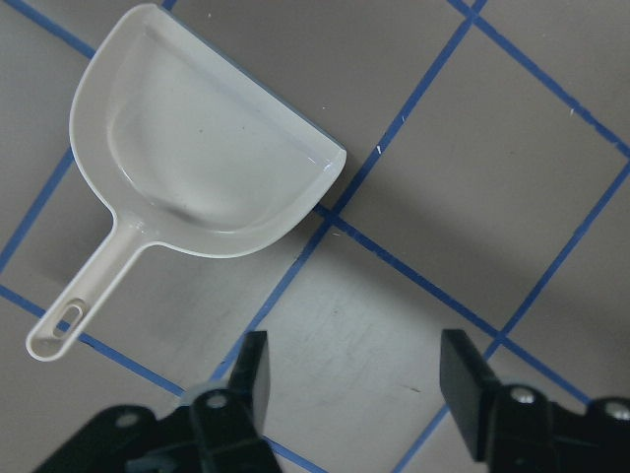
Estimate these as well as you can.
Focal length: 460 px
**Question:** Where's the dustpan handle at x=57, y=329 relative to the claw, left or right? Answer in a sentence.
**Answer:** With the gripper as reference, the dustpan handle at x=57, y=329 sits to the left.

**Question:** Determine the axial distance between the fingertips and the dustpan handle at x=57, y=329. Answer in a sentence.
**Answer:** The approach depth from the fingertips to the dustpan handle at x=57, y=329 is about 8.9 inches.

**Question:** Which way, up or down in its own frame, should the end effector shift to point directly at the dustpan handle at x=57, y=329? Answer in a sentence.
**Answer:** In gripper coordinates, the vertical direction toward the dustpan handle at x=57, y=329 is down.

